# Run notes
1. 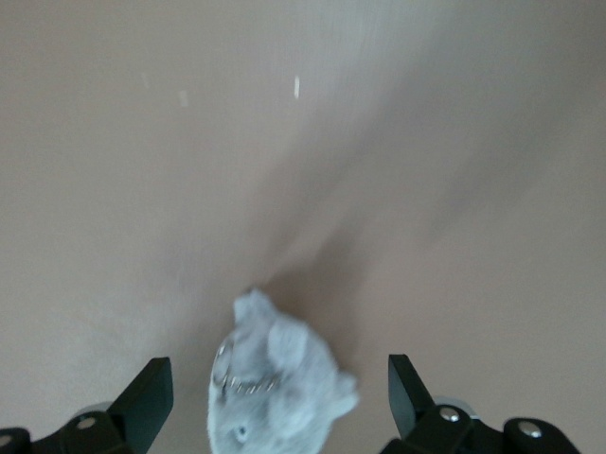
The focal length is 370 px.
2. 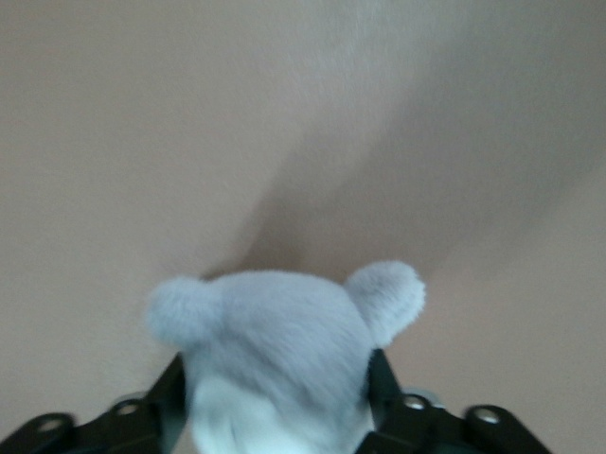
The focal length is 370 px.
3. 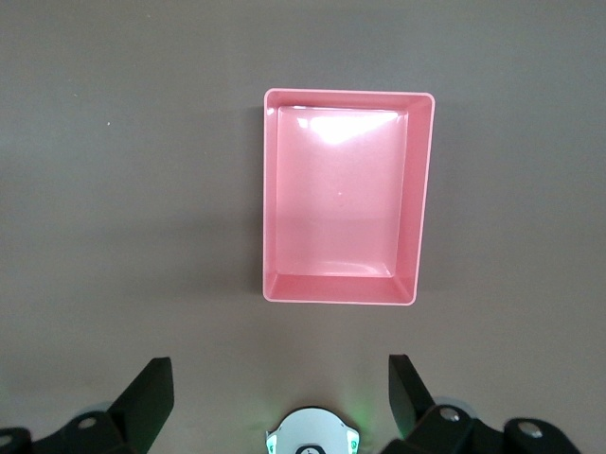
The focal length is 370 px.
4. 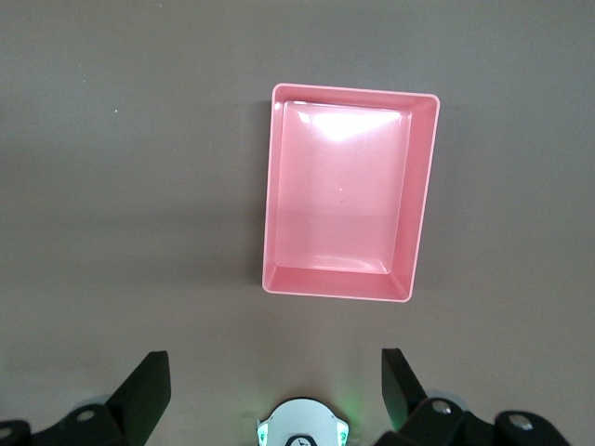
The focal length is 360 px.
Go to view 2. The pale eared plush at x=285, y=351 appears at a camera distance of 12.9 centimeters.
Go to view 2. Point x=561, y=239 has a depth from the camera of 19.7 centimeters.
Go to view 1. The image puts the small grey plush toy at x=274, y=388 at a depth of 20.6 centimeters.
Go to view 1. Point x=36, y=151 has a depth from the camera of 22.0 centimeters.
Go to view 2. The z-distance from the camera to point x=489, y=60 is 18.5 centimeters.
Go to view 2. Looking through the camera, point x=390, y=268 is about 16.1 centimeters away.
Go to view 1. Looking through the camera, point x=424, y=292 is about 24.5 centimeters away.
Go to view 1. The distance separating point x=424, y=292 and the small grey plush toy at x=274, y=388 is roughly 11.5 centimeters.
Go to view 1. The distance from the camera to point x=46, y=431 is 24.9 centimeters.
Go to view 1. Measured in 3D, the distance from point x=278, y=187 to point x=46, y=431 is 23.0 centimeters.
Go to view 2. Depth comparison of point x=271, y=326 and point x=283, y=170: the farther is point x=283, y=170.
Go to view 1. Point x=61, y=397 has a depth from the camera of 24.6 centimeters.
